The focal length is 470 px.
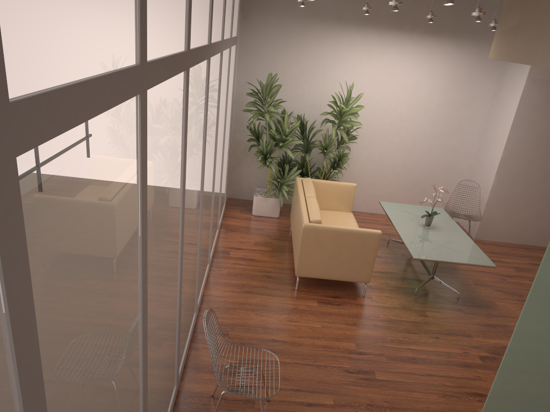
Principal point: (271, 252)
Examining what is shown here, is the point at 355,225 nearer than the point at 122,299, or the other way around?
the point at 122,299

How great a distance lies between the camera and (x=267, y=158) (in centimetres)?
691

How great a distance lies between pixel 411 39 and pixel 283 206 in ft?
10.2

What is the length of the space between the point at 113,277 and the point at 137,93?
0.65 metres

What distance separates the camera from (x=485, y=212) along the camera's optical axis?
7.27 meters

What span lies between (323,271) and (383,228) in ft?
8.28

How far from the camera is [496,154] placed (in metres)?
7.04

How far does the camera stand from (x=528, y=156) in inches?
272

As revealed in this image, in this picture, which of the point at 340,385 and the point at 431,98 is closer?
the point at 340,385

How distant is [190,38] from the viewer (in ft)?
8.88

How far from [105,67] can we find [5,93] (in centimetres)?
57

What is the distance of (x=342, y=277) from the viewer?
5.33 metres

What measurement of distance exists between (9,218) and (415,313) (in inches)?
191

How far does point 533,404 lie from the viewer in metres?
3.45

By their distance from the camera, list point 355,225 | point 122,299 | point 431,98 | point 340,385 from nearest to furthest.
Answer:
point 122,299
point 340,385
point 355,225
point 431,98

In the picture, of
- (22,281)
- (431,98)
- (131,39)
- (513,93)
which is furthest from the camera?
(431,98)

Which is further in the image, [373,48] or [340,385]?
[373,48]

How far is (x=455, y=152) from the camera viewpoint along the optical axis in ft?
24.9

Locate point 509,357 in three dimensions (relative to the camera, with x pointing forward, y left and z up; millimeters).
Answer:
(3263, -1641, -724)

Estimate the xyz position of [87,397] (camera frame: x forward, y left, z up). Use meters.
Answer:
(1.48, 0.57, -0.46)

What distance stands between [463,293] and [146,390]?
4.49 m

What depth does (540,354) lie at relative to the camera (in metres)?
3.25

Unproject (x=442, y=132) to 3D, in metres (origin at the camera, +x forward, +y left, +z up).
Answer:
(7.46, -2.70, 1.88)
